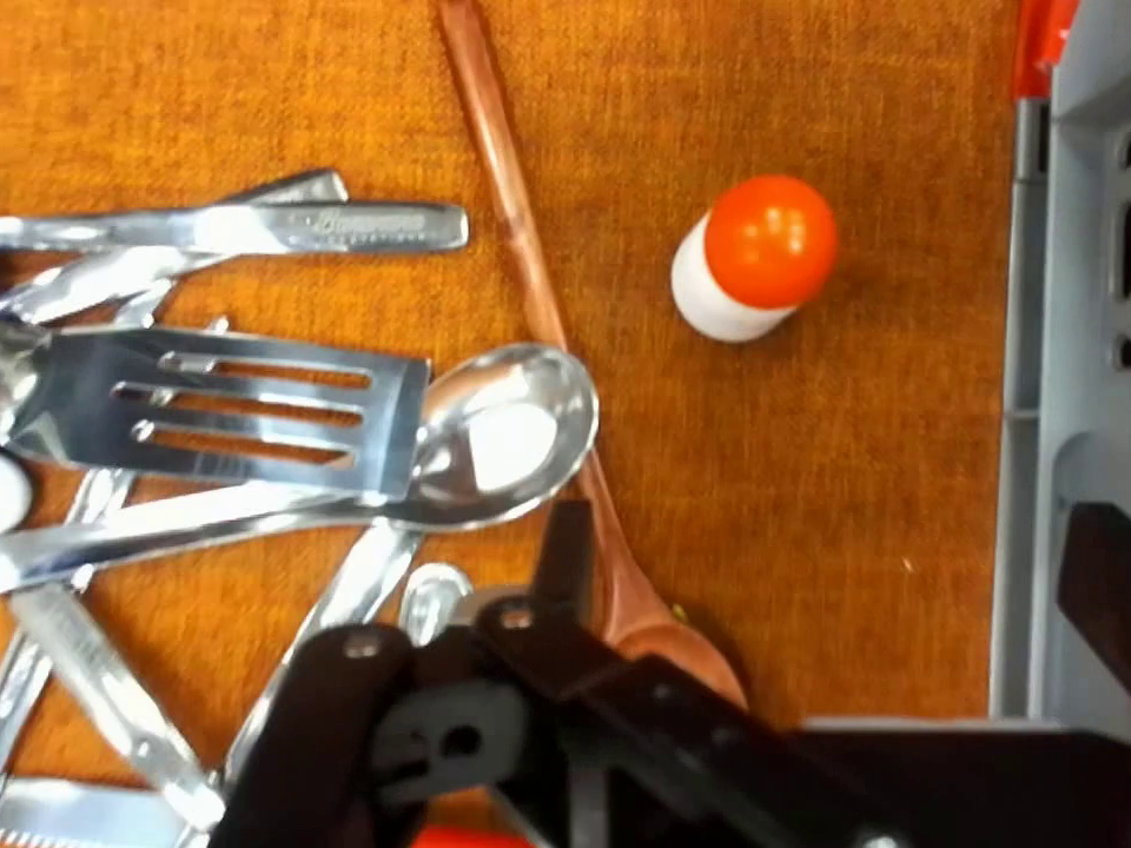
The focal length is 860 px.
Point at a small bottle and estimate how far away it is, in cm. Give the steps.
Position in the image: (754, 257)
Edge pixels: (714, 206), (793, 310)
Size in pixels = √((793 - 714)² + (310 - 206)²) = 131 px
Actual size ≈ 2.9 cm
Depth = focal length × actual size / size in pixels = 860 × 2.9 / 131 = 19.0 cm
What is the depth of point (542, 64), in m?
0.240
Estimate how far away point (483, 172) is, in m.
0.233
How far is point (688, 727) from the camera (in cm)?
8.7
